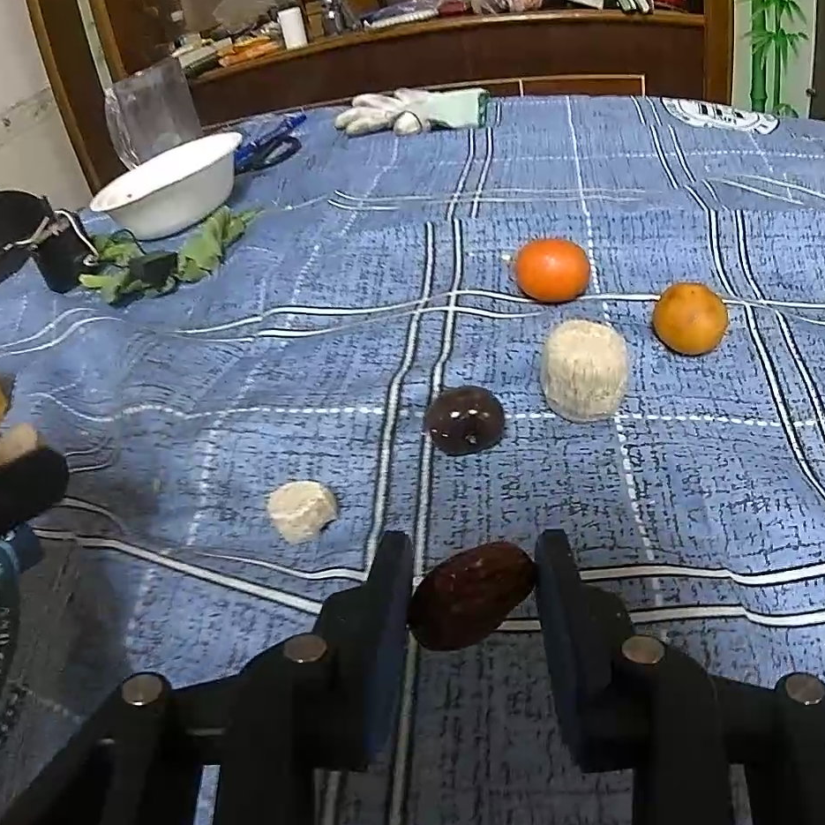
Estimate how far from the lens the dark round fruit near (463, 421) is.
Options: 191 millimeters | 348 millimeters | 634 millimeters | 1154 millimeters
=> 191 millimeters
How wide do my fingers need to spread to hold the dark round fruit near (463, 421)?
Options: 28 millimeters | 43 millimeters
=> 28 millimeters
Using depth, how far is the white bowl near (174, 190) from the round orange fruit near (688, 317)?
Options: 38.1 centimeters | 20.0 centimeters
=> 38.1 centimeters
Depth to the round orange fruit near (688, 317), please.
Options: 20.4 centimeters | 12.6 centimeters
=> 20.4 centimeters
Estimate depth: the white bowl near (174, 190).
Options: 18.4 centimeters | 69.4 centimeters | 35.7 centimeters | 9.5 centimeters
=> 35.7 centimeters
